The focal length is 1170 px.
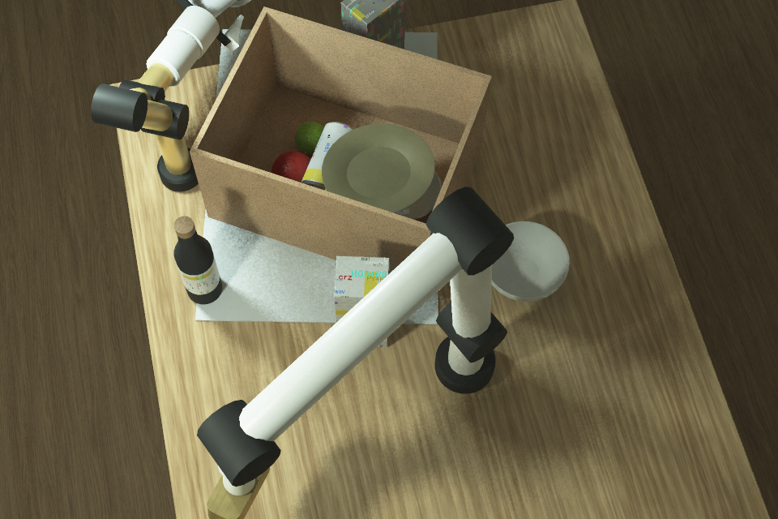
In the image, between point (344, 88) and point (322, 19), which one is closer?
point (344, 88)

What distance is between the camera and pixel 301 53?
2.017m

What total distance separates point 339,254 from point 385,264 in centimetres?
21.3

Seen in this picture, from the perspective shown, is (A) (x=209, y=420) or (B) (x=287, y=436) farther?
(B) (x=287, y=436)

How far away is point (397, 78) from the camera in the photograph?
197.9cm

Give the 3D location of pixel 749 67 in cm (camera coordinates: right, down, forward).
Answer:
(95.7, -50.9, 310.5)

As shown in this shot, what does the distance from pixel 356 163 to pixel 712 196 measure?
4.321 feet

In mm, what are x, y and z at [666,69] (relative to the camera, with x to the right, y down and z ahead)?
(737, -504, 3101)

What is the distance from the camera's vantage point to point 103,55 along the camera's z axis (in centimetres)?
310.8

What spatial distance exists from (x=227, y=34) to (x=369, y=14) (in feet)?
0.822

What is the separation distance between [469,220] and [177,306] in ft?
2.395

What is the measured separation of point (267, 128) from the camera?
82.76 inches

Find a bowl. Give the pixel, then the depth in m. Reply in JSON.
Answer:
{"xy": [531, 263], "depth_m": 1.990}

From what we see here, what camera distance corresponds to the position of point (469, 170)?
2.030 metres

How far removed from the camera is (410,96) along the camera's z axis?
79.25 inches

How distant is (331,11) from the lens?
317.6 centimetres

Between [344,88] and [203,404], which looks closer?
[203,404]

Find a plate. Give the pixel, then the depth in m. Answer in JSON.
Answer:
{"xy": [379, 166], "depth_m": 1.935}

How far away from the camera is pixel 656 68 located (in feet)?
10.176
